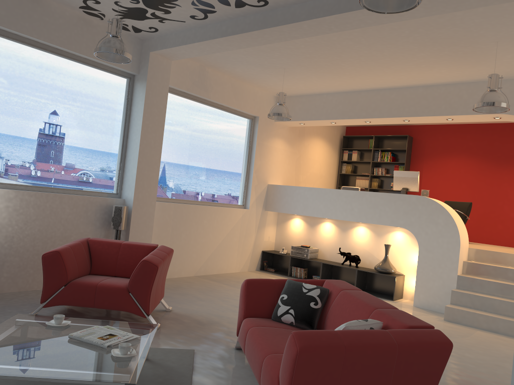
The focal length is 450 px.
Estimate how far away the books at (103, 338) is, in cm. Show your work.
Edge pixels: (68, 335), (138, 336)
Physical size ≈ 49.2 cm
Size in the image = sqrt((138 - 68)^2 + (336 - 335)^2) = 70 px
Depth = focal length * physical size / size in the image = 450 * 49.2 / 70 = 316.3 cm
